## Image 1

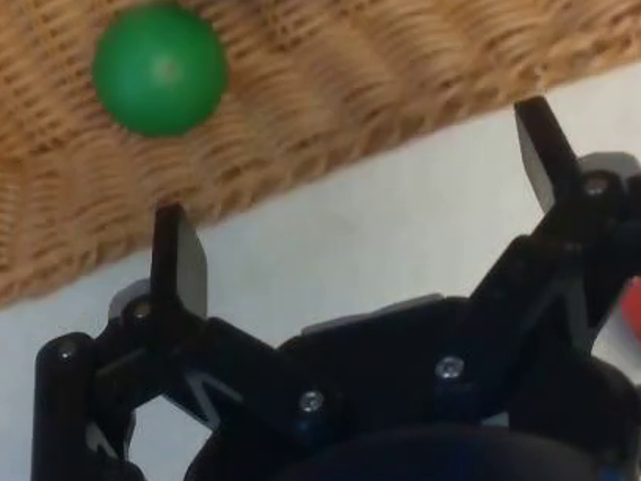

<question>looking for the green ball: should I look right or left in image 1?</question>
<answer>left</answer>
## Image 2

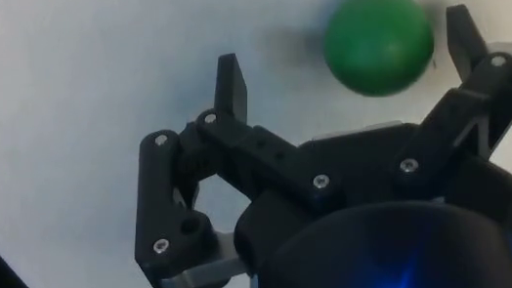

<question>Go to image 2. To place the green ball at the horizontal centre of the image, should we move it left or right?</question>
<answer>left</answer>
